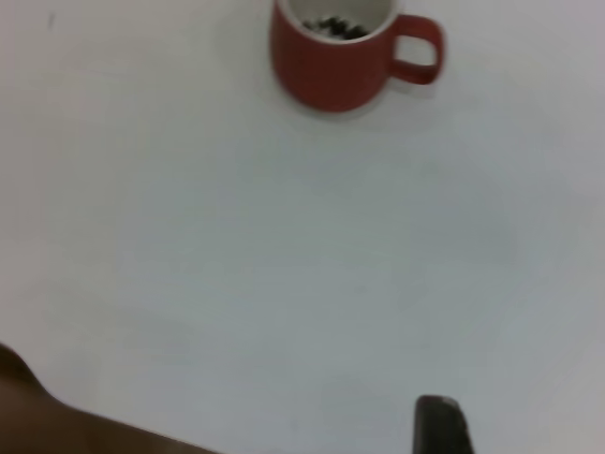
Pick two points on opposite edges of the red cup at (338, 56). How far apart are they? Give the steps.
Actual span ~ 12.8 cm
Endpoints: (270, 56), (444, 56)
Apparent span = 444 - 270 = 174 px
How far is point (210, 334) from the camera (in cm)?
44.8
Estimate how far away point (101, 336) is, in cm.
44.3
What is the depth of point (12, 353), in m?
0.436
